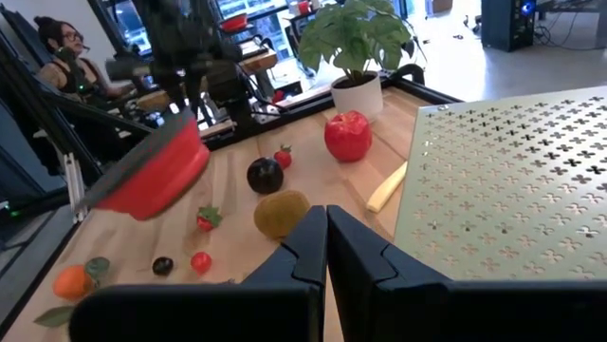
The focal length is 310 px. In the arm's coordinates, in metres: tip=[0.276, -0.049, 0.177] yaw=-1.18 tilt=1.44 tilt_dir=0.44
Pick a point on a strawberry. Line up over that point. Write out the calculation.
Strawberry: pixel (207, 218)
Going straight down, the gripper lands at: (366, 318)
Offset right in the picture: about -0.206 m
Offset up in the picture: about 0.269 m
Picture right, in the arm's axes = (cos(yaw), sin(yaw)) = (cos(-1.18), sin(-1.18)) = (0.381, -0.925)
Picture up, in the arm's axes = (-sin(yaw), cos(yaw)) = (0.925, 0.381)
Move = offset right * picture right + offset up * picture up = -0.206 * (0.381, -0.925) + 0.269 * (0.925, 0.381) = (0.170, 0.293) m
New position = tip + move = (0.276, -0.049) + (0.170, 0.293) = (0.446, 0.244) m
Length of the move = sqrt(0.170^2 + 0.293^2) = 0.339 m
Lined up before the move (within 0.02 m)? 0.339 >= 0.02, so no
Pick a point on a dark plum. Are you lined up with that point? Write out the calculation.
Dark plum: pixel (264, 176)
Going straight down, the gripper lands at: (366, 318)
Offset right in the picture: about -0.121 m
Offset up in the picture: about 0.327 m
Picture right, in the arm's axes = (cos(yaw), sin(yaw)) = (cos(-1.18), sin(-1.18)) = (0.381, -0.925)
Picture up, in the arm's axes = (-sin(yaw), cos(yaw)) = (0.925, 0.381)
Move = offset right * picture right + offset up * picture up = -0.121 * (0.381, -0.925) + 0.327 * (0.925, 0.381) = (0.256, 0.237) m
New position = tip + move = (0.276, -0.049) + (0.256, 0.237) = (0.532, 0.188) m
Length of the move = sqrt(0.256^2 + 0.237^2) = 0.349 m
Lined up (within 0.02 m)? 0.349 >= 0.02, so no
